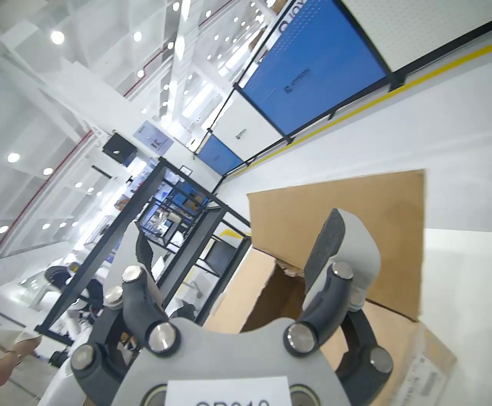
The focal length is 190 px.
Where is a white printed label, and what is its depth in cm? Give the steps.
Location: (262, 391)
Edges: (167, 391), (289, 391)
Size in the image = 289 - 167 = 122 px
Physical size ≈ 3.2 cm
Distance = focal length * physical size / size in the image = 190 * 3.2 / 122 = 5.0 cm
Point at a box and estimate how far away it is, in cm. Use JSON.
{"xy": [287, 219], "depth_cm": 26.6}
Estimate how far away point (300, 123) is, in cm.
234.9
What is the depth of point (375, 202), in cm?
15.2
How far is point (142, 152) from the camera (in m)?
3.936
